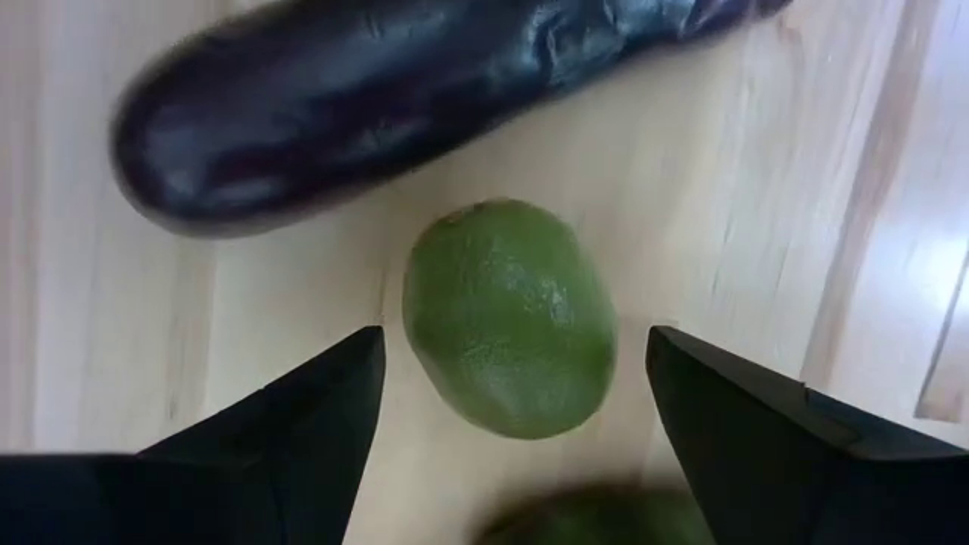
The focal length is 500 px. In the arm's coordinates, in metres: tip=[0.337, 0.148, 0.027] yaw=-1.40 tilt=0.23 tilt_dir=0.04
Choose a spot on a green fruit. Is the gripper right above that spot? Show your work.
Green fruit: at (510, 320)
Going straight down, the gripper lands at: (531, 353)
Offset right in the image ~ -0.006 m
Offset up in the image ~ 0.009 m
Image right, in the arm's axes = (cos(yaw), sin(yaw)) = (cos(-1.40), sin(-1.40)) = (0.170, -0.985)
Image up, in the arm's axes = (-sin(yaw), cos(yaw)) = (0.985, 0.170)
Move = offset right * image right + offset up * image up = -0.006 * (0.170, -0.985) + 0.009 * (0.985, 0.170) = (0.008, 0.007) m
Target = tip + move = (0.337, 0.148) + (0.008, 0.007) = (0.345, 0.155) m
Distance to move = sqrt(0.008**2 + 0.007**2) = 0.011 m
Lined up (within 0.02 m)? 0.011 < 0.02, so yes
